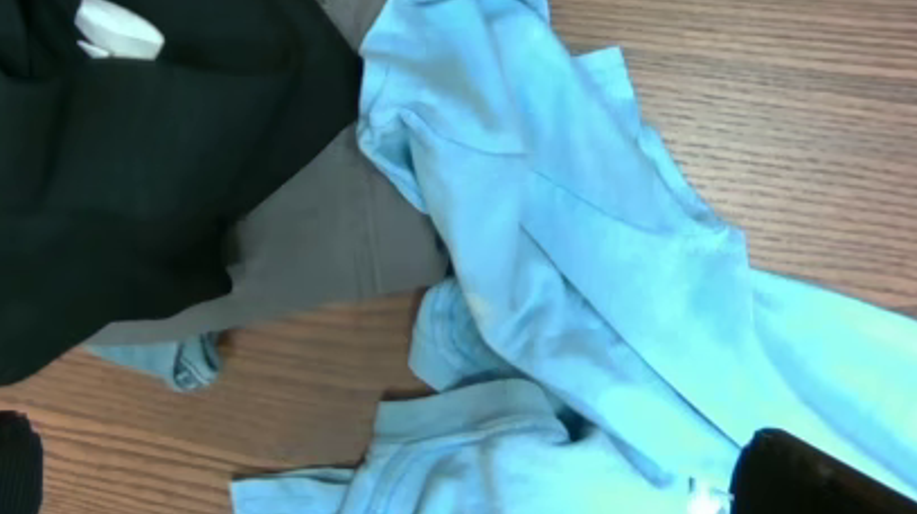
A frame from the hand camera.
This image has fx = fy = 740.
Is the black garment at (16, 181) beyond where the jaws end up after a 300 mm advance along their pointing direction? Write 1 for yes and 0 for no.
0
What is the fingertip distance to the fabric at (607, 303) in millimetres? Leave out the unit.
225
Left of the end effector or right of it, where's the black garment at (16, 181)?
left
